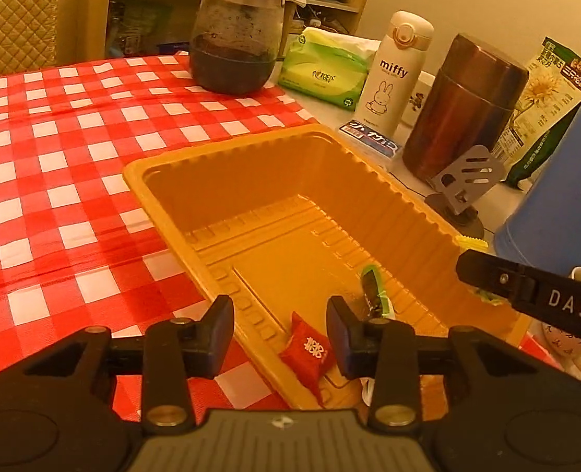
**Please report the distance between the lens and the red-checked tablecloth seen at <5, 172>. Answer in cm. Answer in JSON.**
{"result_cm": 29.6}

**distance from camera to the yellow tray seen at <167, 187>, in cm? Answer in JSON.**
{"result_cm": 27.8}

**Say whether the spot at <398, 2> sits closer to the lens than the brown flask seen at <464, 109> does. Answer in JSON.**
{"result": false}

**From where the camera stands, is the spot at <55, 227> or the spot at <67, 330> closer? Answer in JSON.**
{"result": "spot at <67, 330>"}

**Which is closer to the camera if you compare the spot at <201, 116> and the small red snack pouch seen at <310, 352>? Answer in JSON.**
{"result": "small red snack pouch seen at <310, 352>"}

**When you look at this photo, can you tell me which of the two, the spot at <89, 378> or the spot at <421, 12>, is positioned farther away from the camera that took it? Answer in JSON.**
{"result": "spot at <421, 12>"}

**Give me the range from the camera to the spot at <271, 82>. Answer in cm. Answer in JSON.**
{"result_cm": 58.7}

